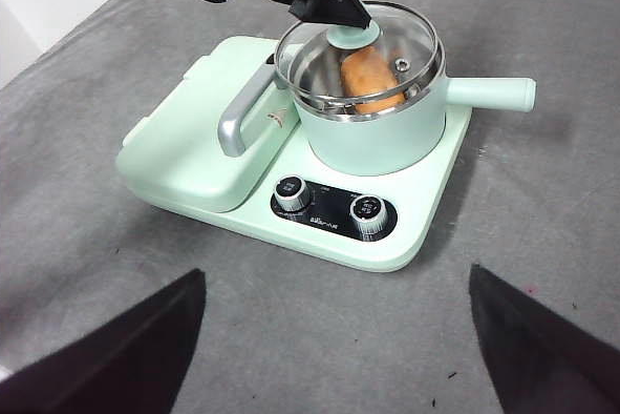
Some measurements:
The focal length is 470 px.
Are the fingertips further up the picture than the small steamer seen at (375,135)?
no
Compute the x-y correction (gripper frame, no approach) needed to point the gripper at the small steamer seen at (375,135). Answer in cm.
right by 3.5 centimetres and down by 5.6 centimetres
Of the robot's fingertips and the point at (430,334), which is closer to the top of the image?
the robot's fingertips
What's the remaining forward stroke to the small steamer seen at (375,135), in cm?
31.3 centimetres
